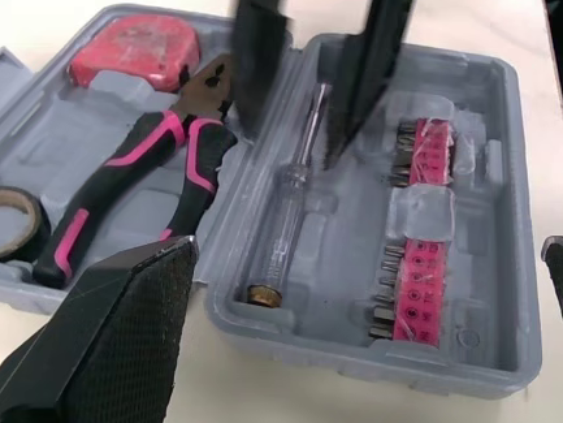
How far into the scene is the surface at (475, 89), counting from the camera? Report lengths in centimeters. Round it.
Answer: Approx. 28 cm.
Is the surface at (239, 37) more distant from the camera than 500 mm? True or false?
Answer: False.
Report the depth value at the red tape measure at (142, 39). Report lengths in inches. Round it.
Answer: Approx. 12 in.
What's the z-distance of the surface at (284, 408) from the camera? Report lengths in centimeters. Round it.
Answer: Approx. 17 cm.
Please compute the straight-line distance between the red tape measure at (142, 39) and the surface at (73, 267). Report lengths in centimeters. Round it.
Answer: Approx. 15 cm.
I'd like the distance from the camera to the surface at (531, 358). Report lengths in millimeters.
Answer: Approx. 170 mm.
